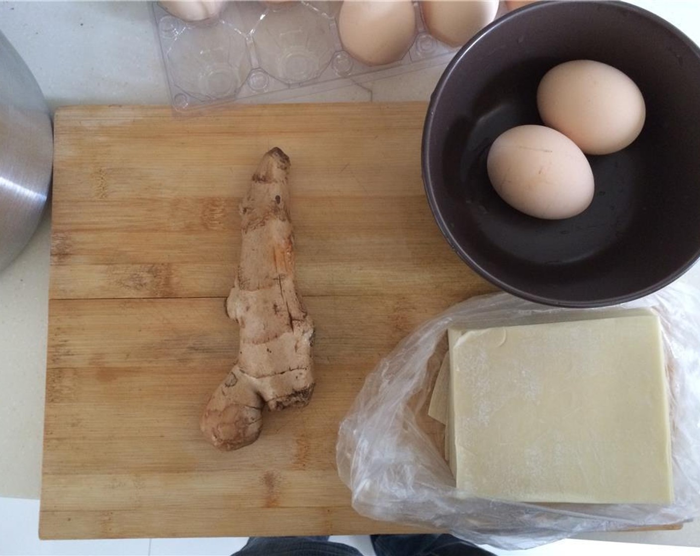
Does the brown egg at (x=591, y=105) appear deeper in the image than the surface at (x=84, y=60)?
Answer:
No
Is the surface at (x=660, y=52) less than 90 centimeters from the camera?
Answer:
Yes
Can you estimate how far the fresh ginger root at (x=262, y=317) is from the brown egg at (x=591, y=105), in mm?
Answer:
203 millimeters
